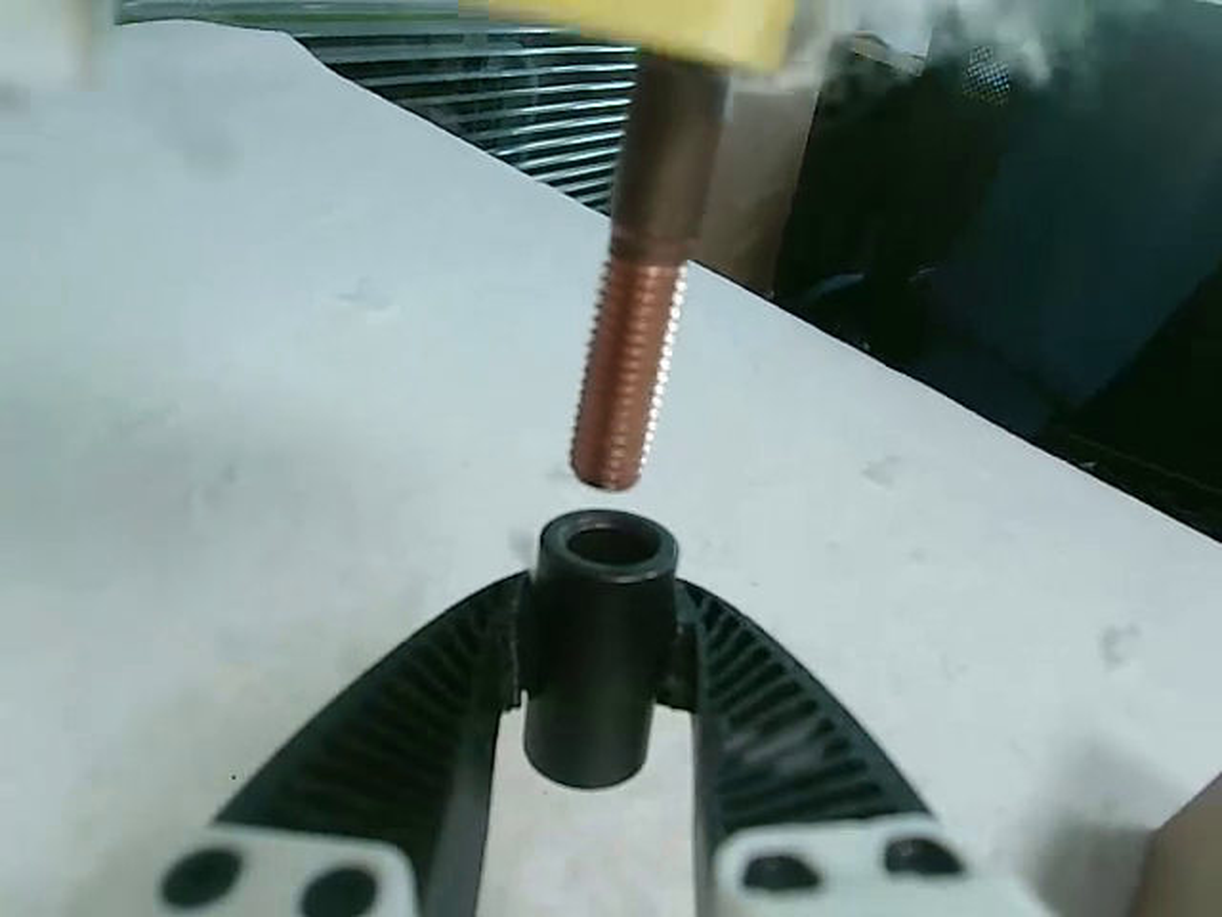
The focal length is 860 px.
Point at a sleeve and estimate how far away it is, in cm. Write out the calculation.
Position in the image: (602, 660)
Edges: (598, 509), (598, 789)
Size in the image = 789 - 509 = 280 px
True size ≈ 4.2 cm
Distance = focal length * true size / size in the image = 860 * 4.2 / 280 = 12.9 cm
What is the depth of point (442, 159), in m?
0.545
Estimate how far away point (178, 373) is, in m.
0.321
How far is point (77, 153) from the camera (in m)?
0.433
